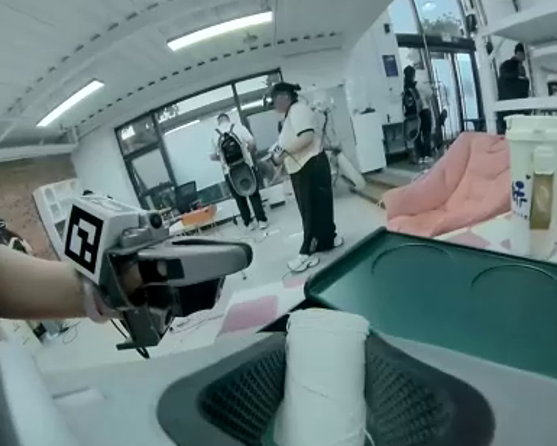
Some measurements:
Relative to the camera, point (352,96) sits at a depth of 362.9 centimetres.
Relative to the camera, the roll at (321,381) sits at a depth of 8.2 centimetres.
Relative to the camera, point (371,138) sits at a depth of 345.2 centimetres.
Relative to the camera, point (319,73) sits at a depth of 355.3 centimetres.
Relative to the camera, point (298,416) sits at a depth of 7.9 centimetres.
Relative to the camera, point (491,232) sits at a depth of 27.0 centimetres.
